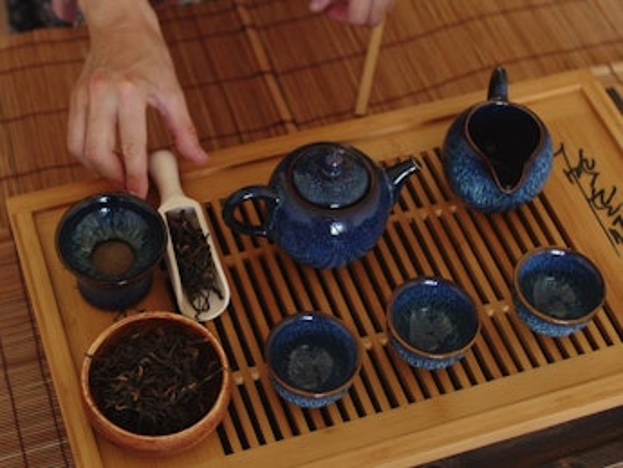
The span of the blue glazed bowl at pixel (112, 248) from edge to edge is 8.8 cm.
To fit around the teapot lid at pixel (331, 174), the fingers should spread 6.1 cm.
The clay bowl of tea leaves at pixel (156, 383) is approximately 11.3 cm in width.
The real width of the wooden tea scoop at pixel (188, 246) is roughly 3.8 cm.
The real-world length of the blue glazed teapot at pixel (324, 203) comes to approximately 15.7 cm.
